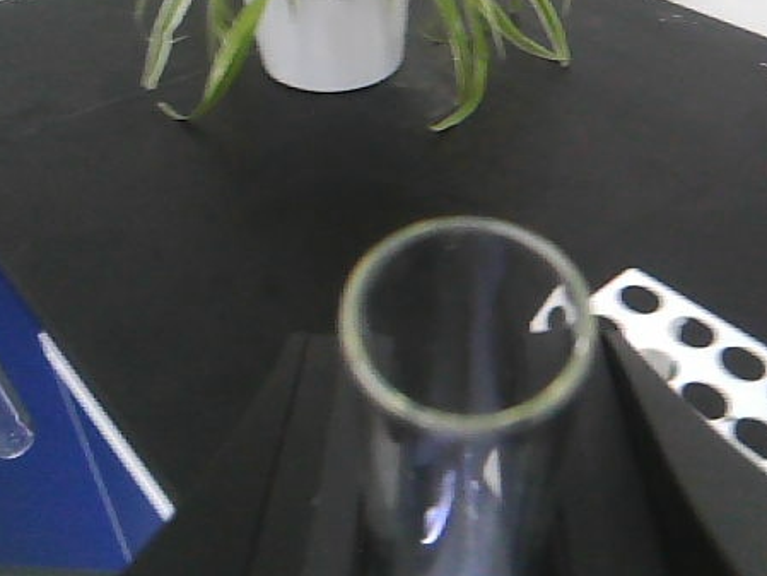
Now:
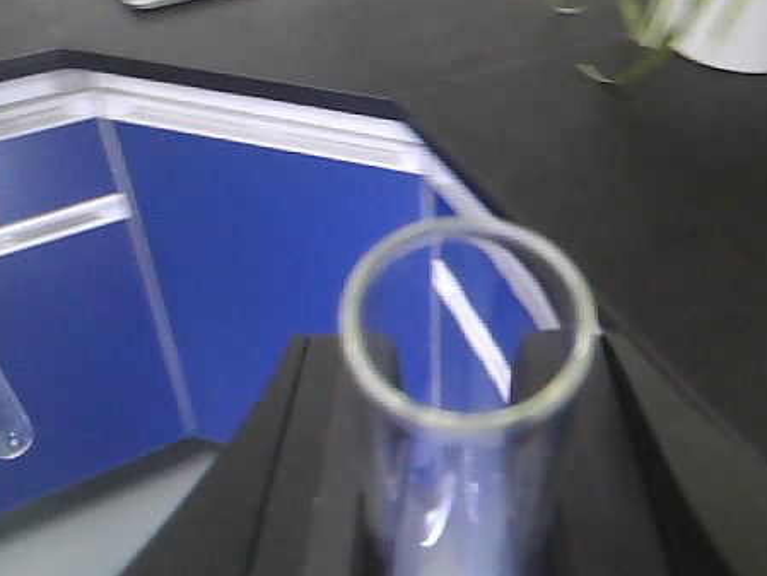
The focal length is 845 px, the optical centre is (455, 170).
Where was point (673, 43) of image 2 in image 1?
[260, 70]
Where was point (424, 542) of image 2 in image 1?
moved
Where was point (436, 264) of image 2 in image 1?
moved
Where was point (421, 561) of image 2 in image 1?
moved
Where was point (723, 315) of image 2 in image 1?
[225, 376]
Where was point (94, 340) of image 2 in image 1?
out of view
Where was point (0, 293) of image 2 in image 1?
out of view
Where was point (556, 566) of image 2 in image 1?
on the gripper
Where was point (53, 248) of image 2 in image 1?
out of view
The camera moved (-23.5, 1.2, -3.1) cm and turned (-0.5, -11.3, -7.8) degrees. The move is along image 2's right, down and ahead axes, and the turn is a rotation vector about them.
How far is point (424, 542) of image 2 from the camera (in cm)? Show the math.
In image 1: it moved, so can't triangulate
Depth ~ 9.1 cm
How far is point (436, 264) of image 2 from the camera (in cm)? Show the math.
In image 1: it moved, so can't triangulate
Depth ~ 11.3 cm
